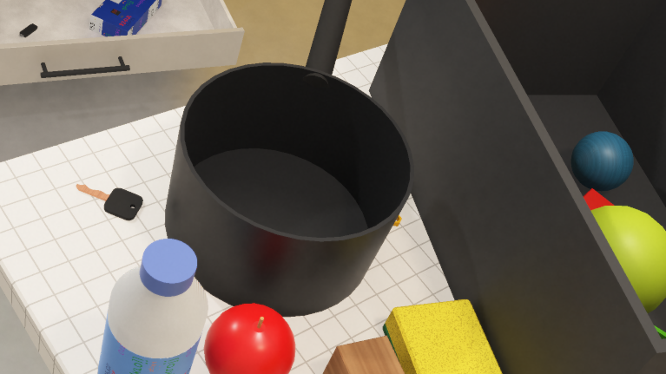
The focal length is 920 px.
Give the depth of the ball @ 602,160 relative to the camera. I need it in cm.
80.9
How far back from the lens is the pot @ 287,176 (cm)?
75.4
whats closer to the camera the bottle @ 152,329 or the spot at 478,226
bottle @ 152,329
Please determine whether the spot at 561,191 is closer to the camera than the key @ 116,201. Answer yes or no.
Yes
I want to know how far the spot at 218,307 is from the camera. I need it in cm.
65.8
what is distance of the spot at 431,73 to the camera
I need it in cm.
74.5
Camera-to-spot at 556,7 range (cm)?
82.7
